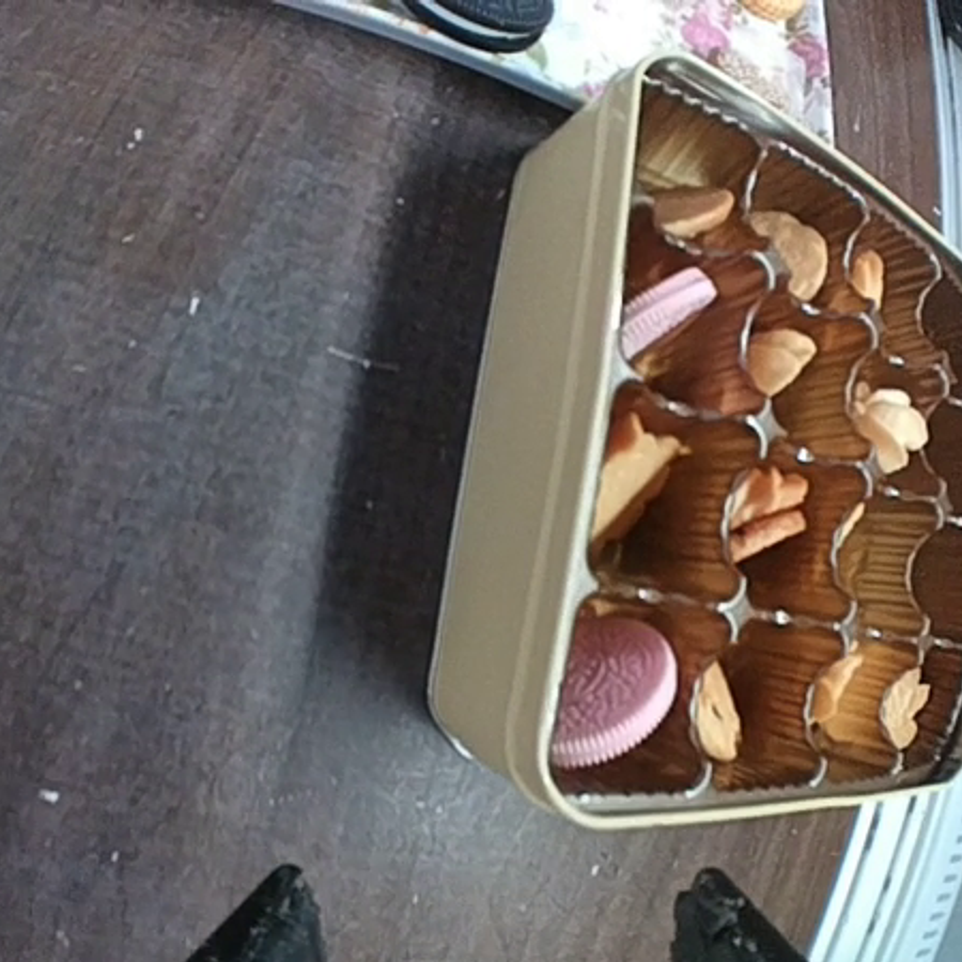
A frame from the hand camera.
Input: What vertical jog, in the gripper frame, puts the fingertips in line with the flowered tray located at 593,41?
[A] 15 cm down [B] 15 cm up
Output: B
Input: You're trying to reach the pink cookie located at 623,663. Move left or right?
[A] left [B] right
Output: B
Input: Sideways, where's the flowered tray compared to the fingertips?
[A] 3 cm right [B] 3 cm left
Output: A
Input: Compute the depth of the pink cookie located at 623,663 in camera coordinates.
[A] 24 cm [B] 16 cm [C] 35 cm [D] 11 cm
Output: B
